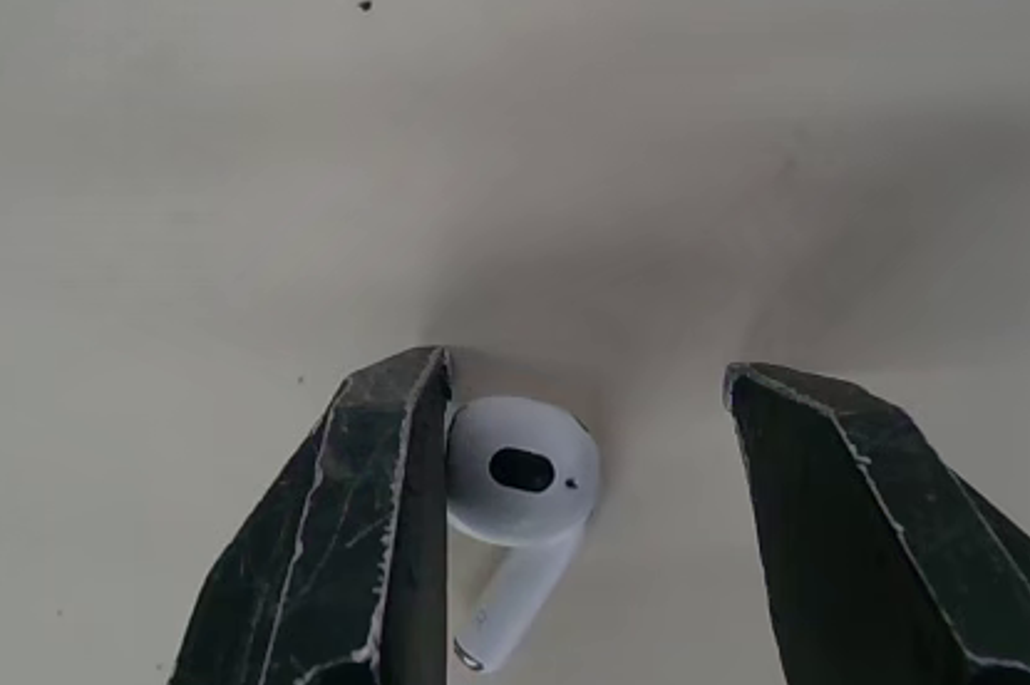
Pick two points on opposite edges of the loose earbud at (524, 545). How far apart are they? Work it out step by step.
Physical size ≈ 2.6 cm
Edges: (524, 398), (524, 631)
Size in the image = 631 − 398 = 233 px
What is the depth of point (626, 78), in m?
0.103
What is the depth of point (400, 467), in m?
0.073
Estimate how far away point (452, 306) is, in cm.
10.6
